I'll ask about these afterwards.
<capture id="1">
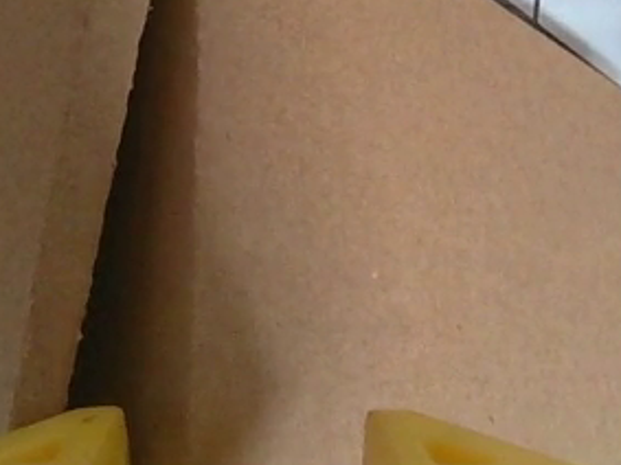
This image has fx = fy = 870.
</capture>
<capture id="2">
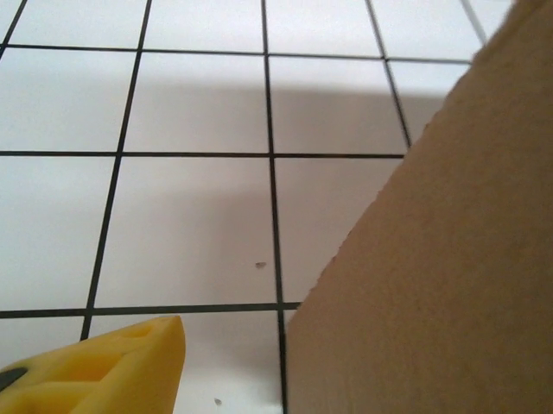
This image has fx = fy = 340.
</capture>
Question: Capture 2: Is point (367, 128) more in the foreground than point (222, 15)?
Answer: Yes

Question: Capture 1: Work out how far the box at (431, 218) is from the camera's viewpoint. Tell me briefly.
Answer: 5.7 inches or so.

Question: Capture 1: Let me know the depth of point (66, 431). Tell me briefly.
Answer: Point (66, 431) sits about 3.3 inches away.

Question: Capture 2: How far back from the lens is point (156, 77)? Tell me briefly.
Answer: 10.0 inches from the camera.

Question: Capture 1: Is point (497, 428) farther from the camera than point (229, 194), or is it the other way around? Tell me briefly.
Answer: I'd go with point (497, 428).

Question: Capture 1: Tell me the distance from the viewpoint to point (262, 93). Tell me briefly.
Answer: About 4.4 inches.

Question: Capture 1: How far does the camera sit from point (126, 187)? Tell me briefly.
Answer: That's 4.0 inches.

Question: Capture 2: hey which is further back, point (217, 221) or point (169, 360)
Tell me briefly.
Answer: Point (217, 221) is farther.

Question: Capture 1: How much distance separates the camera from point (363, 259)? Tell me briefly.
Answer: Approximately 5.0 inches.

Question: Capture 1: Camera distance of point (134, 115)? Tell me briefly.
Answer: 4.0 inches.

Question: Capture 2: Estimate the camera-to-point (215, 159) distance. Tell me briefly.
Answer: Close to 8.9 inches.

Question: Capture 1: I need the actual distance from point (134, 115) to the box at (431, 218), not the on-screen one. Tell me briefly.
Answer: 2.3 inches or so.

